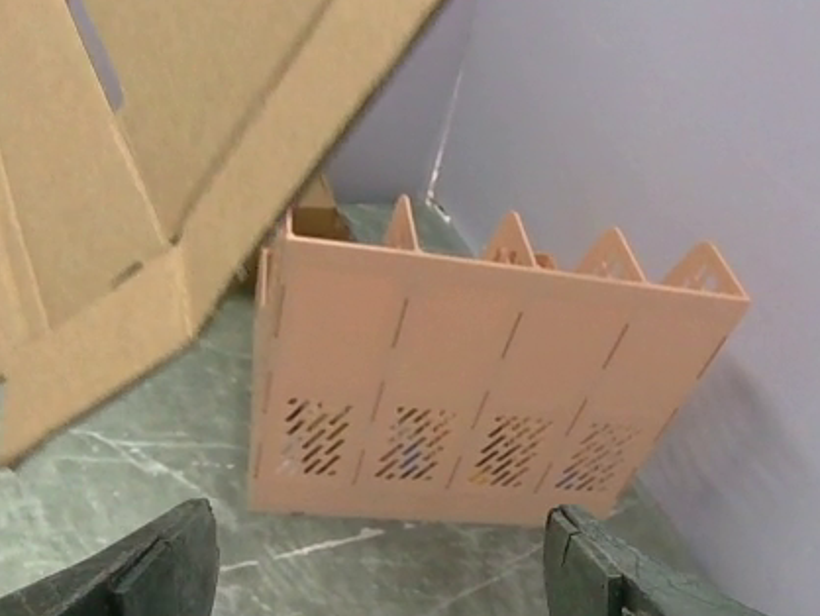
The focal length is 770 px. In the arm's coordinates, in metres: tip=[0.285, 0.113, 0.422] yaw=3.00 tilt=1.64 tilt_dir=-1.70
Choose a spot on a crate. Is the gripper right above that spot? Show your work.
Crate: at (495, 387)
Spot straight below the gripper: below the picture
Error right in the picture ≈ 0.128 m
Error up in the picture ≈ 0.321 m
Picture right, in the arm's axes = (cos(yaw), sin(yaw)) = (cos(3.00), sin(3.00)) = (-0.990, 0.141)
Picture up, in the arm's axes = (-sin(yaw), cos(yaw)) = (-0.141, -0.990)
Move = error right × picture right + error up × picture up = 0.128 × (-0.990, 0.141) + 0.321 × (-0.141, -0.990) = (-0.172, -0.300) m
Target = tip + move = (0.285, 0.113) + (-0.172, -0.300) = (0.113, -0.187) m
Length of the move = √((-0.172)² + (-0.300)²) = 0.346 m
Lined up (within 0.02 m)? 0.346 ≥ 0.02, so no
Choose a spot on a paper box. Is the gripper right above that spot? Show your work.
Paper box: at (102, 152)
Spot straight below the gripper: below the picture
Error right in the picture ≈ -0.066 m
Error up in the picture ≈ 0.048 m
Picture right, in the arm's axes = (cos(yaw), sin(yaw)) = (cos(3.00), sin(3.00)) = (-0.990, 0.141)
Picture up, in the arm's axes = (-sin(yaw), cos(yaw)) = (-0.141, -0.990)
Move = error right × picture right + error up × picture up = -0.066 × (-0.990, 0.141) + 0.048 × (-0.141, -0.990) = (0.059, -0.057) m
Target = tip + move = (0.285, 0.113) + (0.059, -0.057) = (0.344, 0.056) m
Length of the move = √(0.059² + (-0.057)²) = 0.082 m
Lined up (within 0.02 m)? 0.082 ≥ 0.02, so no
